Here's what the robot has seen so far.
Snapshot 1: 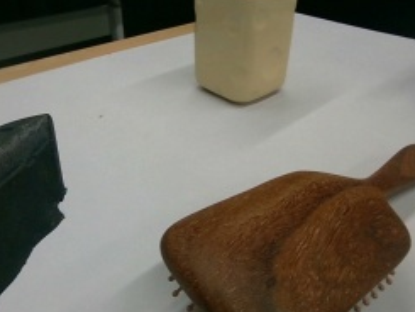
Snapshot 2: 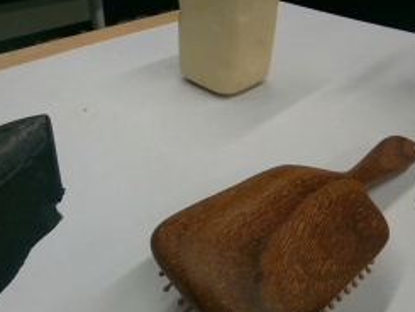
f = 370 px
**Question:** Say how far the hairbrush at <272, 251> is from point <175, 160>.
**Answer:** Close to 14.8 cm.

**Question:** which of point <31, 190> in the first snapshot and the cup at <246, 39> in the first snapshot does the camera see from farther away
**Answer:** The cup at <246, 39> in the first snapshot is further.

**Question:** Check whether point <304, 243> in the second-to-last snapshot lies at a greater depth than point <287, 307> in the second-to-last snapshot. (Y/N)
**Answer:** Y

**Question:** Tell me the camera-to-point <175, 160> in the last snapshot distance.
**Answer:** 29.8 cm or so.

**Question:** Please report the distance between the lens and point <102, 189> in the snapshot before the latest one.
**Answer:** That's 27.0 cm.

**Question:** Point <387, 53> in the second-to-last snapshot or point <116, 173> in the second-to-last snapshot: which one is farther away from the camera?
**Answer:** Point <387, 53> in the second-to-last snapshot is further.

